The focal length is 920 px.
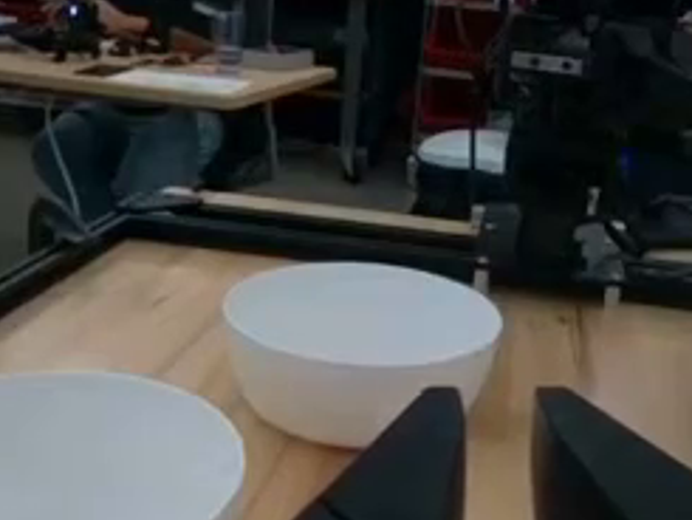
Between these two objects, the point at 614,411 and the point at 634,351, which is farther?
the point at 634,351

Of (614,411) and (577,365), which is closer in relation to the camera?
(614,411)

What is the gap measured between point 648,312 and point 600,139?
145 millimetres

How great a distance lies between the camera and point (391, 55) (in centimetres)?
461.2

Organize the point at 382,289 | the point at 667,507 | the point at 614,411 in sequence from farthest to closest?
1. the point at 382,289
2. the point at 614,411
3. the point at 667,507

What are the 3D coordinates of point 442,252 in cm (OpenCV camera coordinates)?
(8.7, -0.6, 81.0)

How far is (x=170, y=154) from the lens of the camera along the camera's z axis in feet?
7.812

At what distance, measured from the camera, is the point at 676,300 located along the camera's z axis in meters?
0.746

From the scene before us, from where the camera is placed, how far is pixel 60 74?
2.296m

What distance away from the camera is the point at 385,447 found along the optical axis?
0.279ft

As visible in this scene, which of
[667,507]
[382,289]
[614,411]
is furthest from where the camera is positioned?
[382,289]

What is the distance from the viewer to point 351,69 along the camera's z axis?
4.388m

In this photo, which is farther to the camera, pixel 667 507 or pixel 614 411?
pixel 614 411

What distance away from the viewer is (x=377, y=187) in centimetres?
418.2

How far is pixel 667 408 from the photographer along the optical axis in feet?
1.845

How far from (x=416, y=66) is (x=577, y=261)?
3989 mm

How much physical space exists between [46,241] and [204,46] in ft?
6.403

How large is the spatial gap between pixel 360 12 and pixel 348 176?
2.503ft

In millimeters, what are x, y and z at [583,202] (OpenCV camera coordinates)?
(193, -47, 729)

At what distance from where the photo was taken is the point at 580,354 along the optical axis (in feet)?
2.072

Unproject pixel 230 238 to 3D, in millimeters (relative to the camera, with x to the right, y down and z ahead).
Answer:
(-100, -18, 823)

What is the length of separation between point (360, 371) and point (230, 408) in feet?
0.351

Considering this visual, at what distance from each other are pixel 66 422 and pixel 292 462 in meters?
0.114
